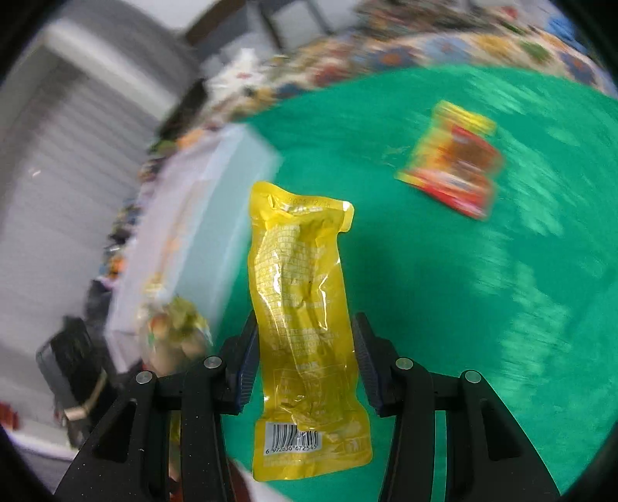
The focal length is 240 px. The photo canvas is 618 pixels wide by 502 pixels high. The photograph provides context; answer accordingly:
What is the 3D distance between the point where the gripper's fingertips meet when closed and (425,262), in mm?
149

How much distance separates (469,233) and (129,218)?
4.095 feet

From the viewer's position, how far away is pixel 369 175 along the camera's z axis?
0.29 meters

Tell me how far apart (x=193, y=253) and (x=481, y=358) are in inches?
14.50

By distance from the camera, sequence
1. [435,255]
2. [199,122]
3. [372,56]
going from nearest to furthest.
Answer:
[435,255] < [372,56] < [199,122]

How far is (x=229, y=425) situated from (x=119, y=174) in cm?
284.9

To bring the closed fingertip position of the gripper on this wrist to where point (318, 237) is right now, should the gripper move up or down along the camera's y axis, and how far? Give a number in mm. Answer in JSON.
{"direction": "up", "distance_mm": 45}

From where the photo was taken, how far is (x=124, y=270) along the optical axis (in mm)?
461

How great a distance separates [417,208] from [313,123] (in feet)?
0.90

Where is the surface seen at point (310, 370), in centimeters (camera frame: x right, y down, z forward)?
(0.3, 5.1, 9.7)

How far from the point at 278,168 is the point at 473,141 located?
12.43 inches

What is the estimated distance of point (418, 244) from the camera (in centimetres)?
22.6

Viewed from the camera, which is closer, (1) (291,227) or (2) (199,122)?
(1) (291,227)

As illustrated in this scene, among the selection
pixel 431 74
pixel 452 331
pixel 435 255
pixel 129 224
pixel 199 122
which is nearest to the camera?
pixel 452 331

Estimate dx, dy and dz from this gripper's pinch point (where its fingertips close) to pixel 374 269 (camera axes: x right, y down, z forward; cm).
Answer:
(7.1, -2.1, 11.4)

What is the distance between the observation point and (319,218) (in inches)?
4.59

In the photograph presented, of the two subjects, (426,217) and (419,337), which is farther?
(426,217)

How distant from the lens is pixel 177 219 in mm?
574

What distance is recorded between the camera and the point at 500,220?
180mm

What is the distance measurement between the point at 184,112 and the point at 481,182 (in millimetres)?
1791

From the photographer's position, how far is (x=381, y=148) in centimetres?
29.4

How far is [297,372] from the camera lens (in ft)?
0.32

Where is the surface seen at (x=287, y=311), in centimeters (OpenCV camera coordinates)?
(-0.8, 2.5, 10.4)

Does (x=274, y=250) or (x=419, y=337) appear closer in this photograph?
(x=274, y=250)

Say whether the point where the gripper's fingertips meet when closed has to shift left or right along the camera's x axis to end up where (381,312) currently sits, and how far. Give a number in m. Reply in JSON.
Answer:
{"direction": "right", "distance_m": 0.074}

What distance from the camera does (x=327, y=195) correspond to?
31.6cm

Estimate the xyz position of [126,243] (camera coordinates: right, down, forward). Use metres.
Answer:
(-0.852, -0.059, 0.900)
